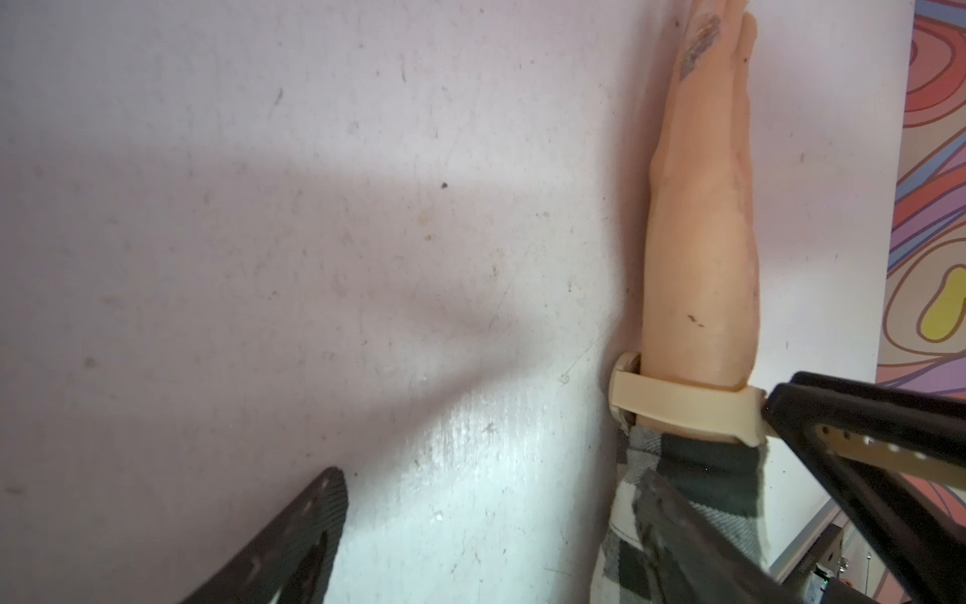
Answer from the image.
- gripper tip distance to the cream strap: 83 millimeters
